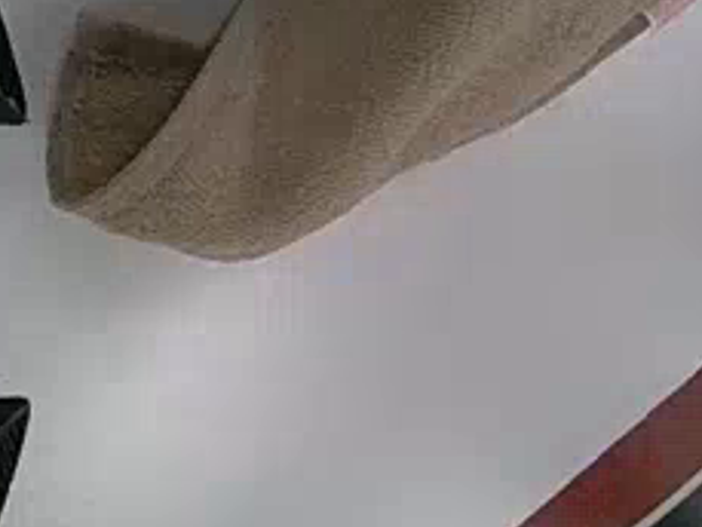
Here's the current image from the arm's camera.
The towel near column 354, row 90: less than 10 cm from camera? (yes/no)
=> No.
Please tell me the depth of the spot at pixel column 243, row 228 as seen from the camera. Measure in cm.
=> Roughly 20.6 cm.
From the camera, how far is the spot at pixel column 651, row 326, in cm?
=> Roughly 45.4 cm.
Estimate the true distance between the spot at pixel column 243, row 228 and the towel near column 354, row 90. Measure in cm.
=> Roughly 5.5 cm.
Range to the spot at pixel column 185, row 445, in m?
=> Roughly 0.322 m.
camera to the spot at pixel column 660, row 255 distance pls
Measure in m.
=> Roughly 0.420 m.
